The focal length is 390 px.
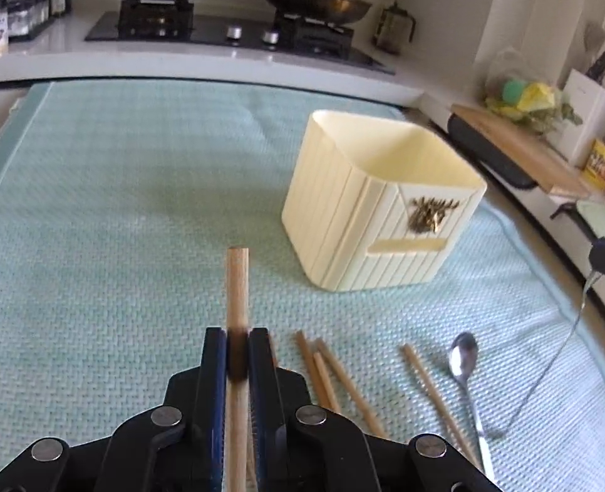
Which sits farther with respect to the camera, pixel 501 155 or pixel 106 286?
pixel 501 155

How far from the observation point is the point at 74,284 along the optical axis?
28.0 cm

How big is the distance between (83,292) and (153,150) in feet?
0.82

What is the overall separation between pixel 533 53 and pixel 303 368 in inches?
45.57

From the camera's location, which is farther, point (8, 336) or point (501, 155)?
point (501, 155)

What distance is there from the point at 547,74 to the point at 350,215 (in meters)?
1.02

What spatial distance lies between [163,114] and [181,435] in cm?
57.0

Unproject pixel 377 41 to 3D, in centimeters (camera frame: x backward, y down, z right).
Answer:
(-123.5, -71.9, 29.4)

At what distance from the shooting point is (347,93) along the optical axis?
0.81 meters

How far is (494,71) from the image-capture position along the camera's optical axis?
0.94 meters

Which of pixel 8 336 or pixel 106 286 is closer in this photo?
pixel 8 336

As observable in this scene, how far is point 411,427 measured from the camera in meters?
0.27

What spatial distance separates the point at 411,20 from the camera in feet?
3.72

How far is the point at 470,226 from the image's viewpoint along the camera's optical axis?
0.53 meters

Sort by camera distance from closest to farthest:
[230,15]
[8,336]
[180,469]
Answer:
[180,469] < [8,336] < [230,15]

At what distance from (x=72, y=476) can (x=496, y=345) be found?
0.41 metres

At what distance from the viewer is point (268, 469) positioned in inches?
2.51

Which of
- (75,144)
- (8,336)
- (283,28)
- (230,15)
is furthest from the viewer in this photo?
(230,15)

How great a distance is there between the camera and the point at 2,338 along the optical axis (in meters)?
0.22

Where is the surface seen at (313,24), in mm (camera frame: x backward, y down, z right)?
(-904, -578, 50)

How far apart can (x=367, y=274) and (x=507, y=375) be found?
0.609ft

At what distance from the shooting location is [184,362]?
26.4cm

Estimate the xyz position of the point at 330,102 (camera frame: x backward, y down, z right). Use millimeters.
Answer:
(-759, -292, 64)
